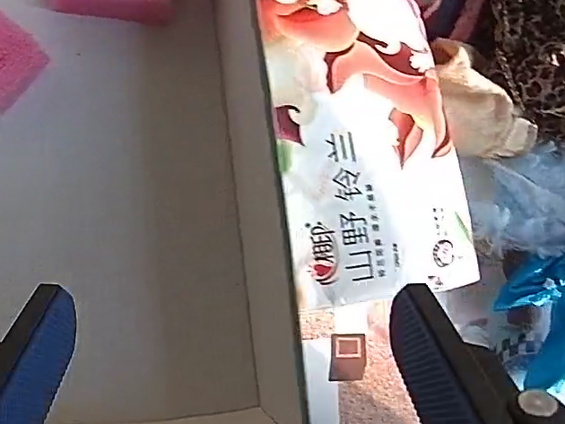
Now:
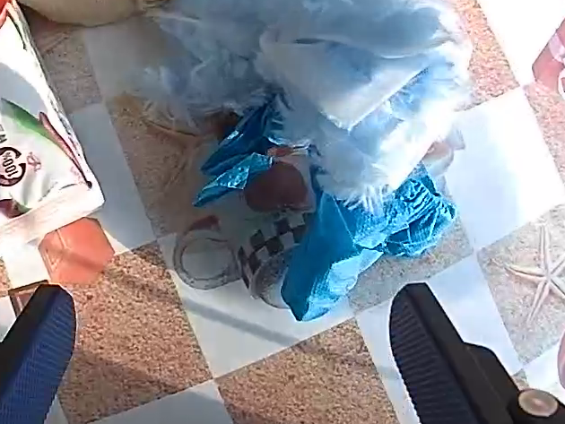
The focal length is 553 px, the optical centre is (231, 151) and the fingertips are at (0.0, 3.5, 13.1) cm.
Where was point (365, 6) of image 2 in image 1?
out of view
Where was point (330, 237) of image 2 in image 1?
out of view
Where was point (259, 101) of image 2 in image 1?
[559, 253]
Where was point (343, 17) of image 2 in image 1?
out of view
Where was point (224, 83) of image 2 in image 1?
[545, 236]
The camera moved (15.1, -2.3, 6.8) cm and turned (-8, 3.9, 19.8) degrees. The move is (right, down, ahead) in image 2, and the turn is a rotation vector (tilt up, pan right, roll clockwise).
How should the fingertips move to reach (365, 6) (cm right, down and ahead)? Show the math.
Same point in image 1: out of view, so can't triangulate
Depth by eye ~ 16.3 cm
Right of the camera ~ 4.1 cm
Down from the camera ~ -4.5 cm
From the fingertips = (right, down, depth) - fingertips = (4.1, -4.5, 16.3) - (0.0, 3.5, 13.1) = (4.1, -8.0, 3.2) cm
Between the fingers? no
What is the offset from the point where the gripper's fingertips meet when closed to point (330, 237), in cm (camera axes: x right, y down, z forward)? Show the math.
Same point in image 1: out of view, so can't triangulate
Depth by eye ~ 18.4 cm
Right of the camera = (x - centre x) * depth / focal length = (330 - 231) * 18.4 / 553 = 3.3 cm
Down from the camera = (y - centre y) * depth / focal length = (237 - 151) * 18.4 / 553 = 2.9 cm
From the fingertips = (right, down, depth) - fingertips = (3.3, 2.9, 18.4) - (0.0, 3.5, 13.1) = (3.3, -0.6, 5.3) cm
Between the fingers? no
